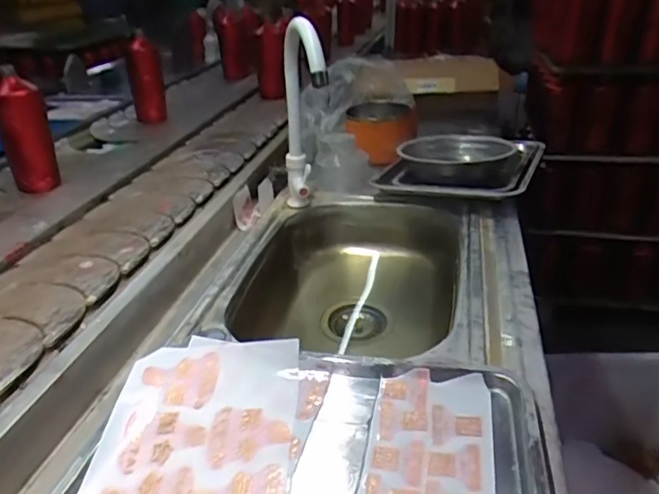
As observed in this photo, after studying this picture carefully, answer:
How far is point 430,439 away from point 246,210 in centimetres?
63.3

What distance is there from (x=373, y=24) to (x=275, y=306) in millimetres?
1743

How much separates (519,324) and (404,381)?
17.5 cm

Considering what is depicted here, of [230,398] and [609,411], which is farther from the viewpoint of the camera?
[609,411]

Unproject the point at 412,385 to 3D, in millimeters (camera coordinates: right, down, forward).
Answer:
(83, 139, 549)

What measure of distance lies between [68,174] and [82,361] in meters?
0.609

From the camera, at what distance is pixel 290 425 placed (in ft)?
1.686

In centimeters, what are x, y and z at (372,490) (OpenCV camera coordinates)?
(3.5, 20.0, 45.0)

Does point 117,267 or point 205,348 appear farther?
point 117,267

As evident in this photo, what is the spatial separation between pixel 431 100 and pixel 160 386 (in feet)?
4.187

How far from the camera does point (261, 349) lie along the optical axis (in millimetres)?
590

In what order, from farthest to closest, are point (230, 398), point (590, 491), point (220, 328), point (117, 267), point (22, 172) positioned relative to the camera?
point (590, 491) → point (22, 172) → point (117, 267) → point (220, 328) → point (230, 398)

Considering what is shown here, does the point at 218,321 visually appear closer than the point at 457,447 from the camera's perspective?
No

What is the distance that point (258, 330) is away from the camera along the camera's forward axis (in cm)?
118.2

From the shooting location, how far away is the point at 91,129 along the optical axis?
4.452 feet

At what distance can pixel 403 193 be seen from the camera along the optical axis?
3.209ft

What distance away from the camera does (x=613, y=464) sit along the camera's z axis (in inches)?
50.70

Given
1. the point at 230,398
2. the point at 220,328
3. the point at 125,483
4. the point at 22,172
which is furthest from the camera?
the point at 22,172

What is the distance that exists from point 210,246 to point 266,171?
22.0 cm

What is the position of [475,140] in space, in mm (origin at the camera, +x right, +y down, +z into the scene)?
(294, -215, 1106)

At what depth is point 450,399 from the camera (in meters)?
0.531

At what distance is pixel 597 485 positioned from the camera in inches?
47.55

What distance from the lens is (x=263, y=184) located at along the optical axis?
3.166 ft
